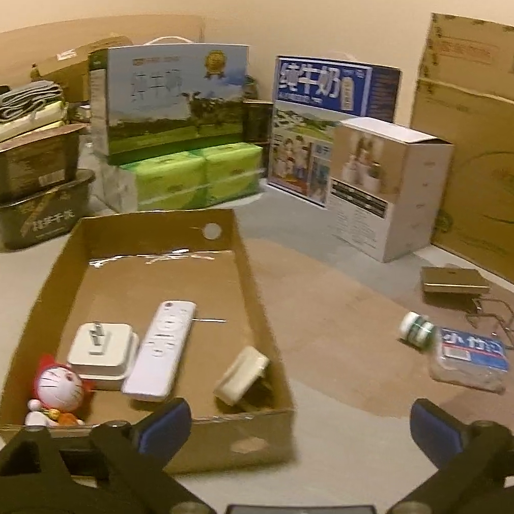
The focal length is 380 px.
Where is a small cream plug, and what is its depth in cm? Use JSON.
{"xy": [240, 378], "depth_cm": 29.2}
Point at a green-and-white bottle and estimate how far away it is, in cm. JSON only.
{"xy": [417, 331], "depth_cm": 39.0}
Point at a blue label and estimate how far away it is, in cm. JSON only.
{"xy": [472, 360], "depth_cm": 34.8}
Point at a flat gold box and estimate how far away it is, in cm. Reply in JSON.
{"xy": [453, 281], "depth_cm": 46.9}
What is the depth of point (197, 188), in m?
0.61
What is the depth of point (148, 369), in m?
0.31
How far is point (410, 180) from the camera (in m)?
0.49
